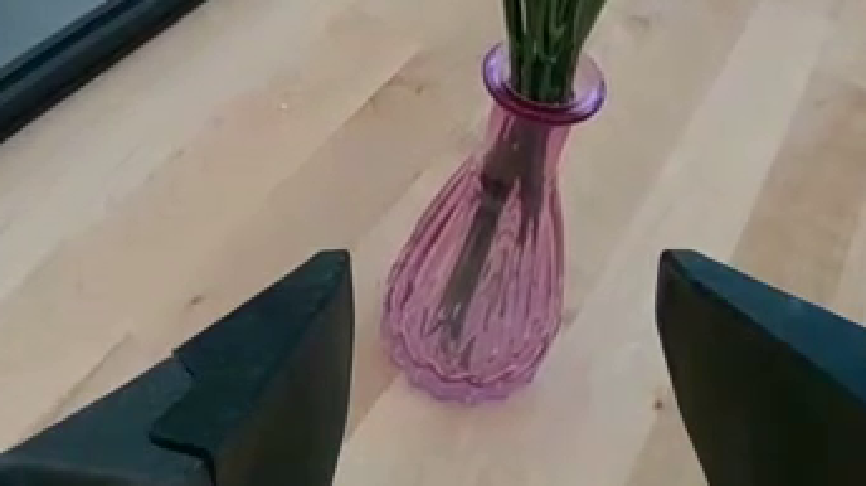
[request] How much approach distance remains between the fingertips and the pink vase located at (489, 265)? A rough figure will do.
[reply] 15 centimeters.
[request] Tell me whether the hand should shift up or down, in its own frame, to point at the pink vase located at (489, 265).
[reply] Down.
